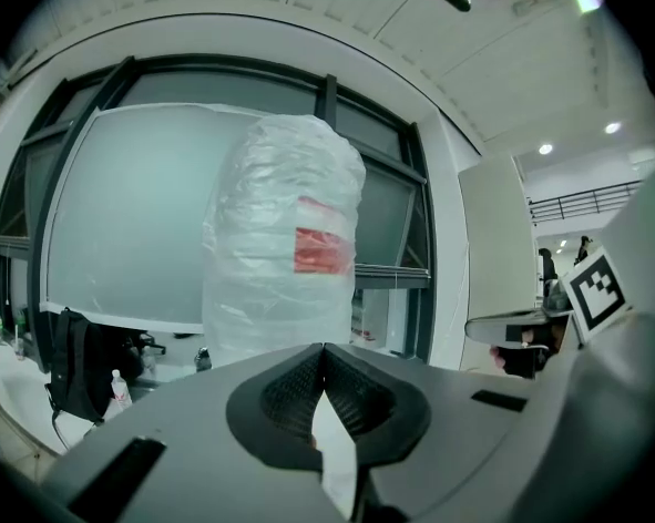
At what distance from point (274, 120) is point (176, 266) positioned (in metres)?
0.74

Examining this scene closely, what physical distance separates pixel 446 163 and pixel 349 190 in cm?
141.7

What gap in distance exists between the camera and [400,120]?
1308 mm

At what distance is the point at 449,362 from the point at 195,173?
6.322 feet

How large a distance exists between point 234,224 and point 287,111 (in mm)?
1211

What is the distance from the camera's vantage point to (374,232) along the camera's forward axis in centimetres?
114.2

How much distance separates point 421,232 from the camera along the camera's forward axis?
1248mm

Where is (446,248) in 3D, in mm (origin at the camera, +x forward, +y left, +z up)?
(1098, -877, 93)

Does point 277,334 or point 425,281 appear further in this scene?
point 425,281

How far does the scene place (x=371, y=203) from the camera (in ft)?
3.72

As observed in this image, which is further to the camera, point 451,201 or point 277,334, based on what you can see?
point 451,201

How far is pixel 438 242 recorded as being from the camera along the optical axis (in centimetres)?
116.0

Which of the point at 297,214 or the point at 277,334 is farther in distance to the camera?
the point at 297,214

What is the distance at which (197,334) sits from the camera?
60.3cm

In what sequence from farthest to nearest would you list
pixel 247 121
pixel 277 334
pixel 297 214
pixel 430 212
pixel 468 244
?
pixel 430 212 → pixel 468 244 → pixel 247 121 → pixel 297 214 → pixel 277 334

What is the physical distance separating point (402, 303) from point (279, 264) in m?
1.45

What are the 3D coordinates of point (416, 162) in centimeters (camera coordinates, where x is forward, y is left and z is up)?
(131.6, -82.4, 91.2)

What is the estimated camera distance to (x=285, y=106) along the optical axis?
2.895 feet

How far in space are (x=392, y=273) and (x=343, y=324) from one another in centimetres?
86.4

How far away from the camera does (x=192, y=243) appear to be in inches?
24.30

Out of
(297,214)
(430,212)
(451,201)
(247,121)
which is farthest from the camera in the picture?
(430,212)

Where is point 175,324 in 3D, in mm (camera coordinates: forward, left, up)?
(556, 669, -282)

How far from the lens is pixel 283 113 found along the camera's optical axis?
0.87 meters
